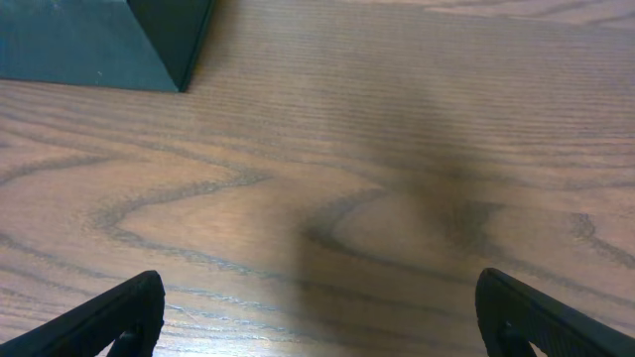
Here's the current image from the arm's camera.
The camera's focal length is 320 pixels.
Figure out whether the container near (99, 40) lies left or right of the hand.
left
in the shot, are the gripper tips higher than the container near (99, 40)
no
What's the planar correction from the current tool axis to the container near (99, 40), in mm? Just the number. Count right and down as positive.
[-136, -66]
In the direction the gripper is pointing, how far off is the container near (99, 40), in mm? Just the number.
146
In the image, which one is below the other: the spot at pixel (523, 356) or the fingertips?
the spot at pixel (523, 356)
